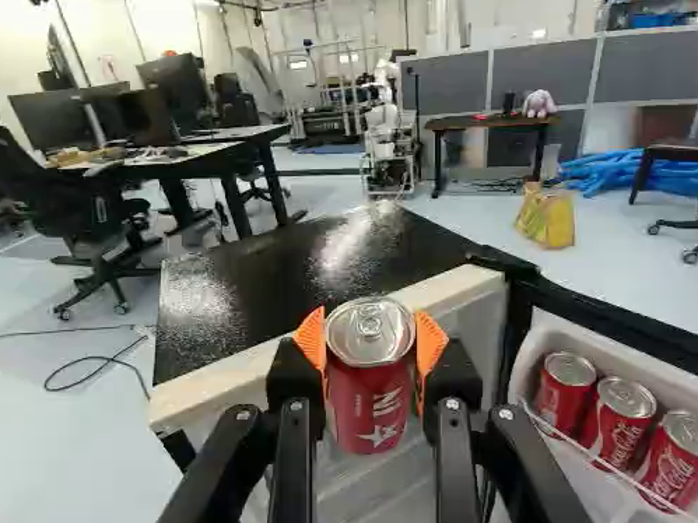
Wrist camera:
(1) Which object has the greater depth, the surface at (610, 116) or the surface at (695, 308)? Reply in plain English.
Solution: The surface at (610, 116) is the more distant one.
(2) Which object has the greater depth, the surface at (168, 10) or the surface at (691, 44)? Reply in plain English.
Solution: The surface at (168, 10) is the more distant one.
(3) Which object has the greater depth, the surface at (203, 189) or the surface at (662, 115)? Reply in plain English.
Solution: The surface at (203, 189) is the more distant one.
